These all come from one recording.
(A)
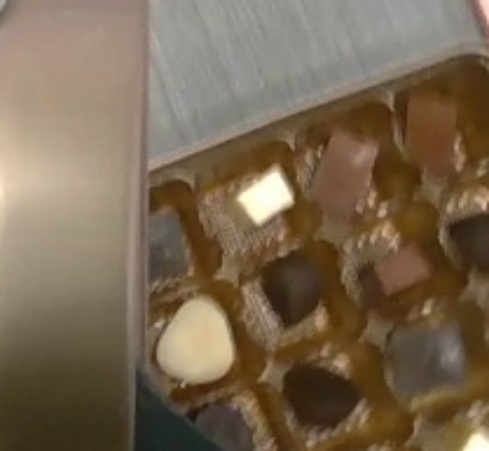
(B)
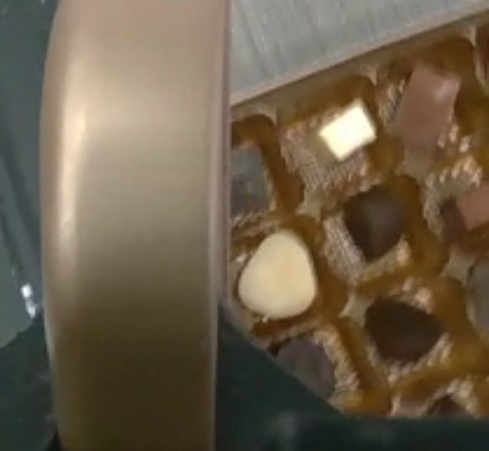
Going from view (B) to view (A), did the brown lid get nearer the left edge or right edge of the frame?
left edge
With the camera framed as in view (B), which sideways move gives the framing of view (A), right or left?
right
